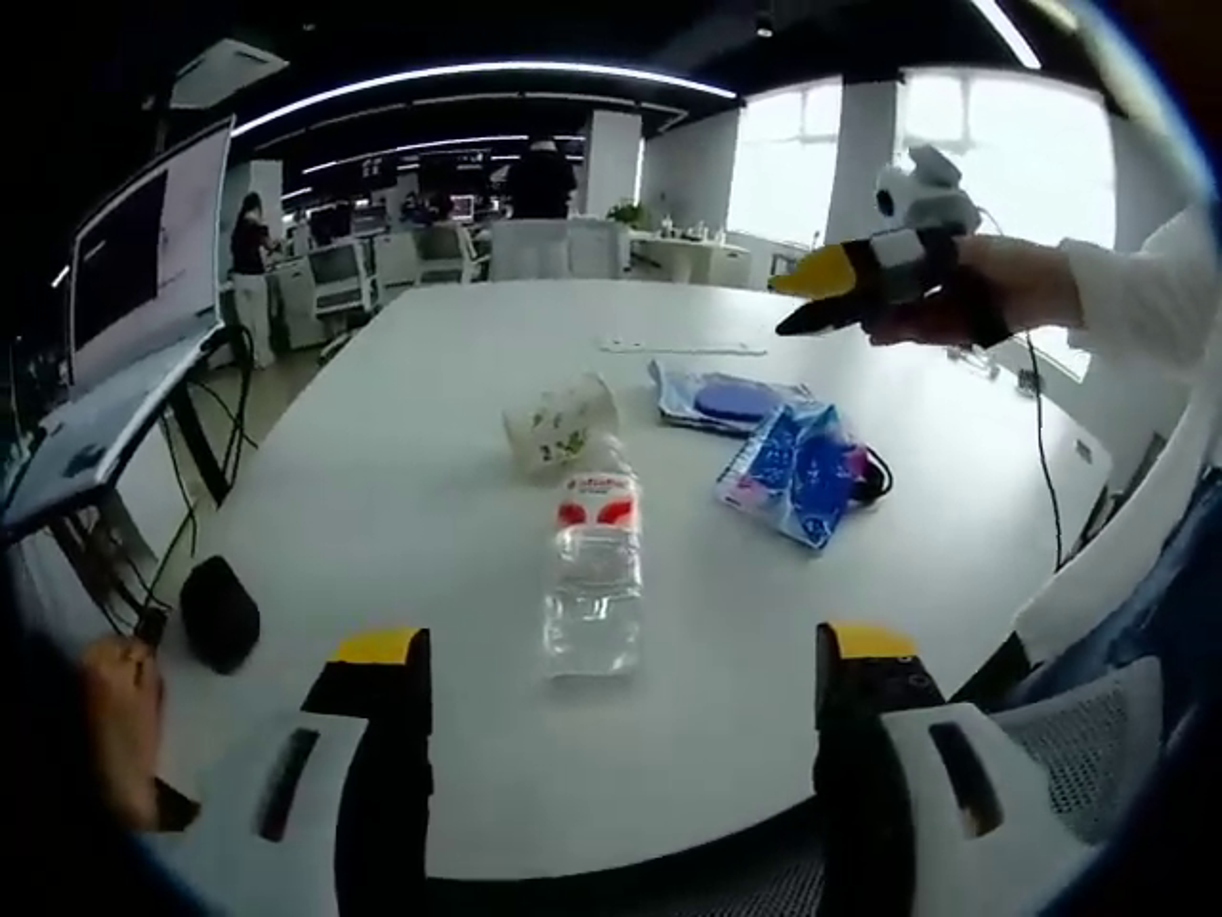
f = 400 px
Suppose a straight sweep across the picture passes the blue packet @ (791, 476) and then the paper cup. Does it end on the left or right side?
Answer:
left
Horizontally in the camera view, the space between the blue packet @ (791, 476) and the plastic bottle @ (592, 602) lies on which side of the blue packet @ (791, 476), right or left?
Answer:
left
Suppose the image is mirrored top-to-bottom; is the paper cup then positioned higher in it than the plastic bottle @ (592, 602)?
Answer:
no
